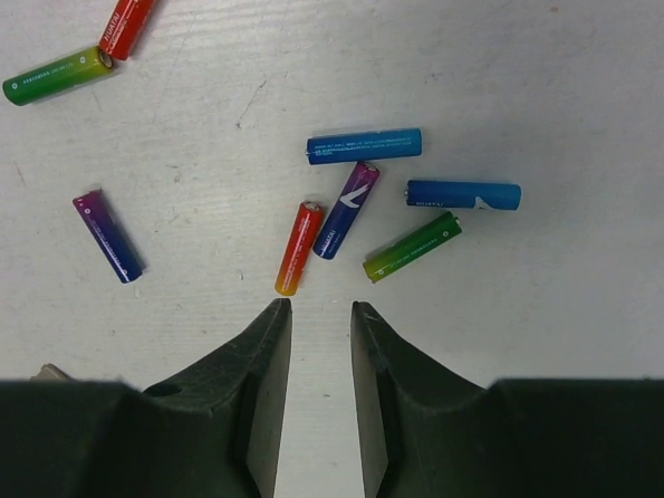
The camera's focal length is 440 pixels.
For pixel x=432, y=285 and pixel x=338, y=72, which is farther from the camera?
Pixel x=432, y=285
In the actual world, pixel x=342, y=238 is how far from pixel x=599, y=3, in millimetres? Roughly is fine.
119 millimetres
From where the camera is, is pixel x=342, y=238 the more distant one compared to pixel x=146, y=285? True or false?
False
